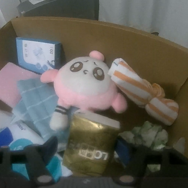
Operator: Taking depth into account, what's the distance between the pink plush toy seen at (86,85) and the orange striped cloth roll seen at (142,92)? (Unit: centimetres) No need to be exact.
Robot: About 8 centimetres, straight-line.
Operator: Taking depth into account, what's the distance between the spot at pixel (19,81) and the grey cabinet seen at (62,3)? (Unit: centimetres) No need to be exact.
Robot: About 89 centimetres, straight-line.
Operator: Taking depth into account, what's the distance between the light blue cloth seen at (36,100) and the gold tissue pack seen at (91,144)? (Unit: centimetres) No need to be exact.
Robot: About 12 centimetres, straight-line.
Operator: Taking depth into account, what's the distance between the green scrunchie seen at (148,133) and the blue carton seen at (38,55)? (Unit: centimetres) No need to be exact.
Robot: About 24 centimetres, straight-line.
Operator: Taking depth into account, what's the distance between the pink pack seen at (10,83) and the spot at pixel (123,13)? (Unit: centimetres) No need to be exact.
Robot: About 107 centimetres, straight-line.
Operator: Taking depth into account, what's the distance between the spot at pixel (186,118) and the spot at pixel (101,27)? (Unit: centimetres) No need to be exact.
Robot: About 18 centimetres, straight-line.
